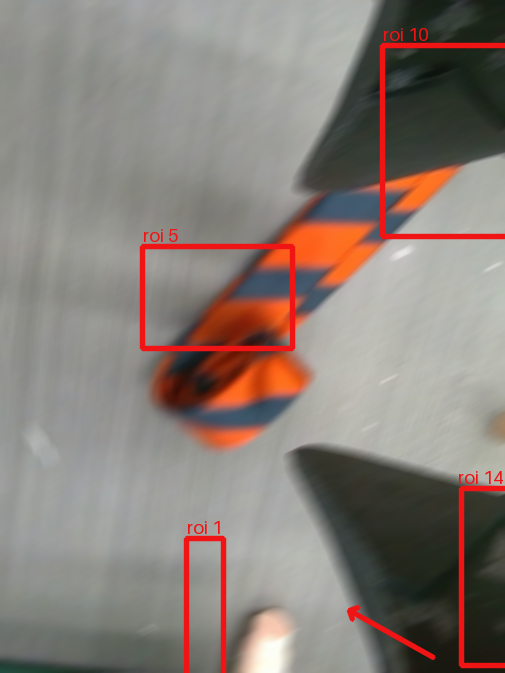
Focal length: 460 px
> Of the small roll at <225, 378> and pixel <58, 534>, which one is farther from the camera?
pixel <58, 534>
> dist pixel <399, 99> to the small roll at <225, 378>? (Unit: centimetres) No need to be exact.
17
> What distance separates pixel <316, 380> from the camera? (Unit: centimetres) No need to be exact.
29
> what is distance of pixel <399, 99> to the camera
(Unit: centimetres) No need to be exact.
8
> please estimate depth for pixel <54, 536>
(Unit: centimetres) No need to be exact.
29
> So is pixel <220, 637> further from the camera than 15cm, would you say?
yes
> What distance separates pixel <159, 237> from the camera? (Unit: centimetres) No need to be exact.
24
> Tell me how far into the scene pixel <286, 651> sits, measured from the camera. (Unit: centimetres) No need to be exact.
32
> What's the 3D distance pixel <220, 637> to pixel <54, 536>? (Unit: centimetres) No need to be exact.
15
